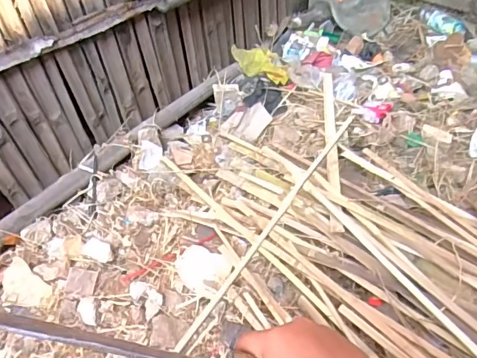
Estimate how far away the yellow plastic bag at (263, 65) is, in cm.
132.5
